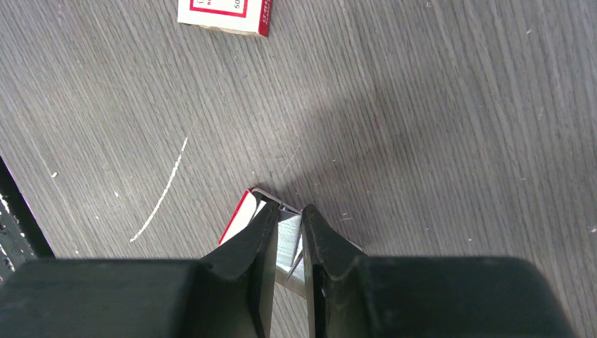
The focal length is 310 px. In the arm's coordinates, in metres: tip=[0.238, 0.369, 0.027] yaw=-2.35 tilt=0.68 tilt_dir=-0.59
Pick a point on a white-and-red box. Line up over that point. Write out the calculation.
White-and-red box: pixel (239, 17)
Where the gripper would land: (293, 201)
Error right in the image ≈ -0.021 m
Error up in the image ≈ 0.088 m
Image right, in the arm's axes = (cos(yaw), sin(yaw)) = (cos(-2.35), sin(-2.35)) = (-0.703, -0.711)
Image up, in the arm's axes = (-sin(yaw), cos(yaw)) = (0.711, -0.703)
Move = error right * image right + error up * image up = -0.021 * (-0.703, -0.711) + 0.088 * (0.711, -0.703) = (0.077, -0.047) m
Target = tip + move = (0.238, 0.369) + (0.077, -0.047) = (0.315, 0.322) m
Length of the move = sqrt(0.077^2 + (-0.047)^2) = 0.090 m
Lined up before the move (within 0.02 m)? 0.090 >= 0.02, so no
